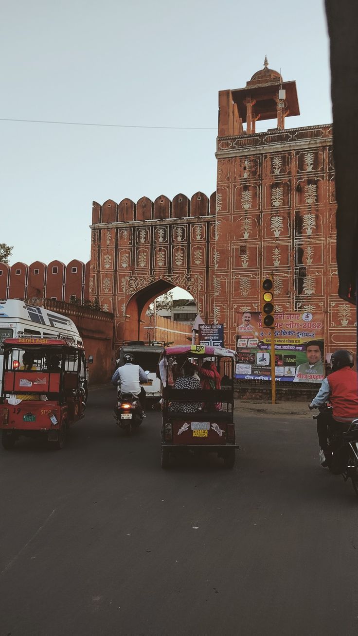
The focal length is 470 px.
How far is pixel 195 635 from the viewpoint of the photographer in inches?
99.0

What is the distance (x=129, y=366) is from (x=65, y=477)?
404 centimetres

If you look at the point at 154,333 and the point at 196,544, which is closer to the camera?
the point at 196,544

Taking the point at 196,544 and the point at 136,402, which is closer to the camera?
the point at 196,544

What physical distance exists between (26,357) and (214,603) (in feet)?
25.2

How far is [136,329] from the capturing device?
2956 cm

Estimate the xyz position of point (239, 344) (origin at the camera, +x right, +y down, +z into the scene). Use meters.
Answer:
(2.60, 1.14, 20.23)

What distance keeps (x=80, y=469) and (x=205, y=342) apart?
13.1m

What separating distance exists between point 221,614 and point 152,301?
2813cm

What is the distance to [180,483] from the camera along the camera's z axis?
5883 mm

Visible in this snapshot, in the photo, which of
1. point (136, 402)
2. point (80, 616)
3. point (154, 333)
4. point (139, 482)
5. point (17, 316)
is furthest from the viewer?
point (154, 333)

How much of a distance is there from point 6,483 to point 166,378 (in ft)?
9.54

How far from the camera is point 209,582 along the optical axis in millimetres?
3143

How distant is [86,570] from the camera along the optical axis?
3.31 metres

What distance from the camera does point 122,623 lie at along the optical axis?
2.63 meters

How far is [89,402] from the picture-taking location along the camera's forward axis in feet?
52.7

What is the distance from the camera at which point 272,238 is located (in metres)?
22.6

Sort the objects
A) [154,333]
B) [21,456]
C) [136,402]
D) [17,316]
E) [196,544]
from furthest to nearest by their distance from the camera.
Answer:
[154,333], [17,316], [136,402], [21,456], [196,544]

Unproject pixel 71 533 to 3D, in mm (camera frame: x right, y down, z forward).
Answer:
(-923, 1845, 4043)

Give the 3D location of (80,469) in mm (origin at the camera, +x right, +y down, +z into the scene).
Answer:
(-1366, 2091, 6512)

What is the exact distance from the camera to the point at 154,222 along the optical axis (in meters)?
27.9

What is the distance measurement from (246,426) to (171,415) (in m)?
4.76
